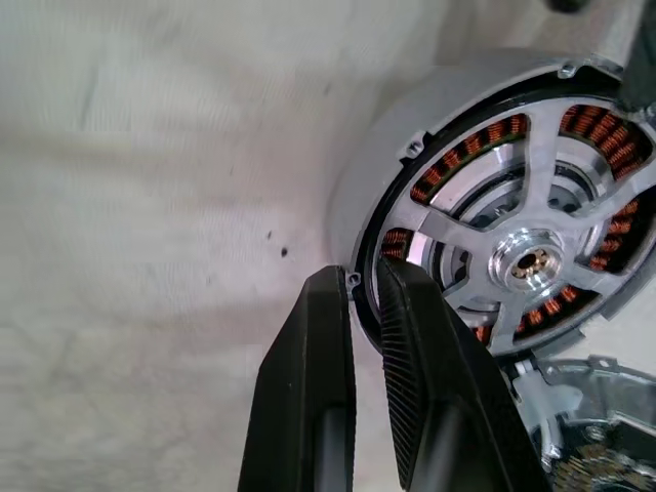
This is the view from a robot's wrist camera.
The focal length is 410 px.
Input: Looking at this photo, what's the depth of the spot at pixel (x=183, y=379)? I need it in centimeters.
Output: Depth: 13.3 cm.
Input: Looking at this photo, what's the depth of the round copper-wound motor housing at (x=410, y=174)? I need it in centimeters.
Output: Depth: 9.7 cm.
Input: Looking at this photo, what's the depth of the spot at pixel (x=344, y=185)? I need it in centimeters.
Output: Depth: 12.2 cm.
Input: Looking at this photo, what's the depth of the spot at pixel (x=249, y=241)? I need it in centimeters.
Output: Depth: 12.1 cm.
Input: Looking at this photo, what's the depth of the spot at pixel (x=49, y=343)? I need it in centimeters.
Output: Depth: 10.9 cm.
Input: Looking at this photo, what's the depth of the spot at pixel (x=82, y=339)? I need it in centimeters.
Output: Depth: 11.2 cm.
